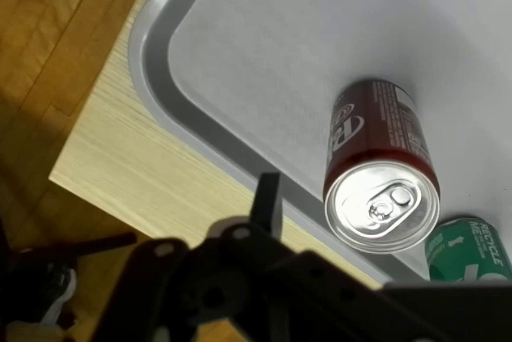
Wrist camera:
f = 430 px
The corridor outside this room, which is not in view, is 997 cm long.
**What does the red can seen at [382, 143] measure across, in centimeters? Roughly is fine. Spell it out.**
Five centimetres

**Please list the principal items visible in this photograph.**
Two cans, a grey tray, a table, a gripper, a wooden floor

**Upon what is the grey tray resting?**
A light wooden table

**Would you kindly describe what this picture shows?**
A dark gripper is positioned over the edge of a light wooden table, where a dark red can and a green can rest on a grey tray.

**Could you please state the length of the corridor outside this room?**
The corridor outside this room is 997 cm long.

